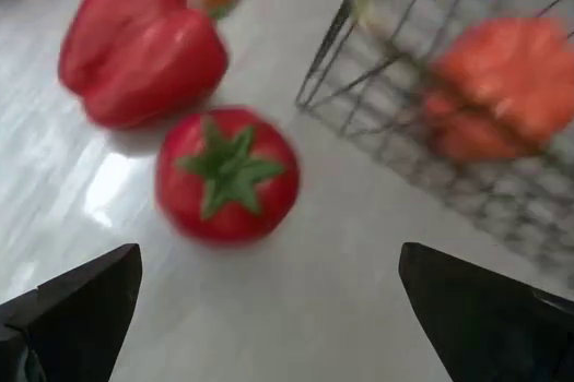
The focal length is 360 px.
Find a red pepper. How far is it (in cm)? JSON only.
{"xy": [143, 55], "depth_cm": 14.5}
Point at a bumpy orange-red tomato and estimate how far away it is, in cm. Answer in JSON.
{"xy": [511, 63], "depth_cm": 19.9}
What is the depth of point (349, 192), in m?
0.224
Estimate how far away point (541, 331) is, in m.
0.062
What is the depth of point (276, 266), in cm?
21.2
